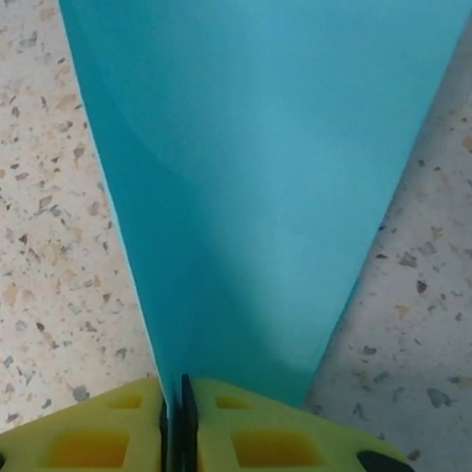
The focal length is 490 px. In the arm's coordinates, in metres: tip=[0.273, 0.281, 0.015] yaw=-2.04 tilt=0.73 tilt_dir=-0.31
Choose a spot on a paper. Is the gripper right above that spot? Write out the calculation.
Paper: at (261, 62)
Spot straight below the gripper: (182, 399)
Offset right in the image ≈ 0.020 m
Offset up in the image ≈ 0.074 m
Image right, in the arm's axes = (cos(yaw), sin(yaw)) = (cos(-2.04), sin(-2.04)) = (-0.452, -0.892)
Image up, in the arm's axes = (-sin(yaw), cos(yaw)) = (0.892, -0.452)
Move = offset right × image right + offset up × image up = 0.020 × (-0.452, -0.892) + 0.074 × (0.892, -0.452) = (0.057, -0.051) m
New position = tip + move = (0.273, 0.281) + (0.057, -0.051) = (0.330, 0.230) m
Distance to move = √(0.057² + (-0.051)²) = 0.076 m
Lined up (within 0.02 m)? 0.076 ≥ 0.02, so no
